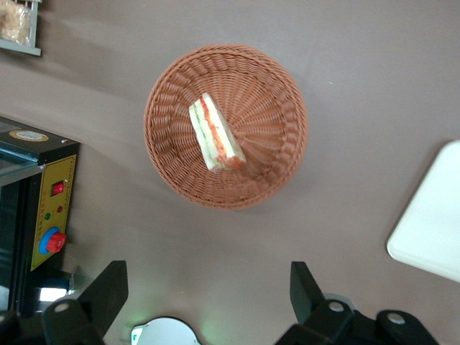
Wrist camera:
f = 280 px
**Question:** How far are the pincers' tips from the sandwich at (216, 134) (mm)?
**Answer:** I'd put it at 322 millimeters.

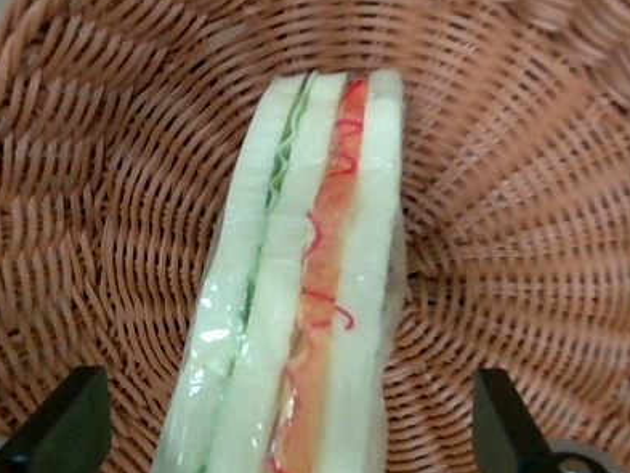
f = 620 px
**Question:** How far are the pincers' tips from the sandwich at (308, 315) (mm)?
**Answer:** I'd put it at 17 millimeters.

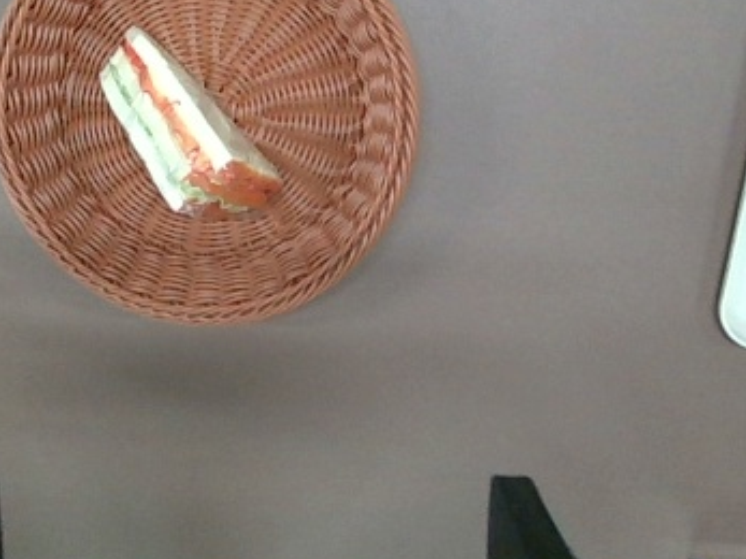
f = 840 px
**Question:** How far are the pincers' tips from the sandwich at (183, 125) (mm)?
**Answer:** I'd put it at 381 millimeters.

